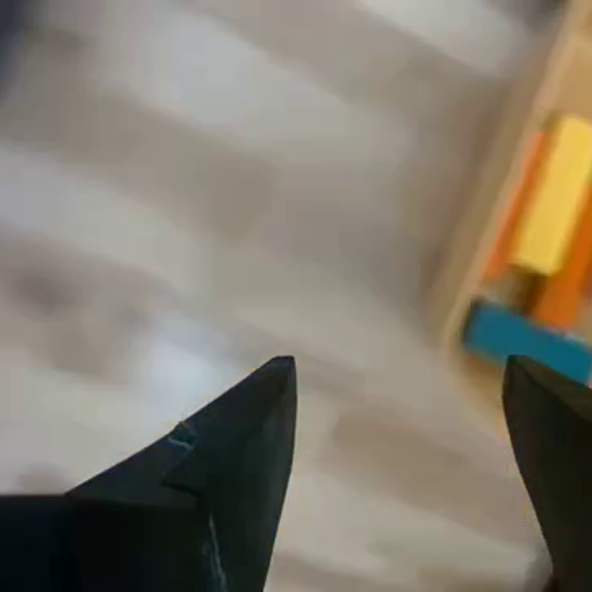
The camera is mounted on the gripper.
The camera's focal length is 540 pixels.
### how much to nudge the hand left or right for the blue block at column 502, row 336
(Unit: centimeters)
Right 5.4 centimetres

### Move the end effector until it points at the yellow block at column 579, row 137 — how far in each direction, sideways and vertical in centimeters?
Right 8.5 centimetres, then up 3.8 centimetres

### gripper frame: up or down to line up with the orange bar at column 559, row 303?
Down

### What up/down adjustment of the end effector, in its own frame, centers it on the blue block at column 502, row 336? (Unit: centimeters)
Down 5.0 centimetres

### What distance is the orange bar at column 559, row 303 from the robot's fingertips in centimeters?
About 16.9 centimetres

